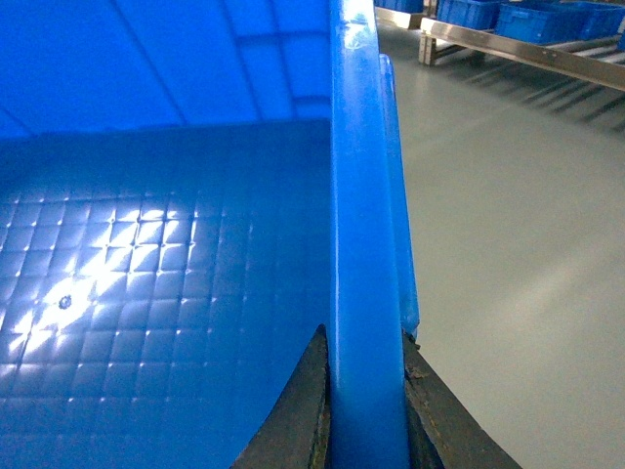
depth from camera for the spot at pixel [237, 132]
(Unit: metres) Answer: 0.316 m
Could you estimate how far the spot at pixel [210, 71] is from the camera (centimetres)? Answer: 27.0 cm
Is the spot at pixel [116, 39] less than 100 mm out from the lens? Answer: No
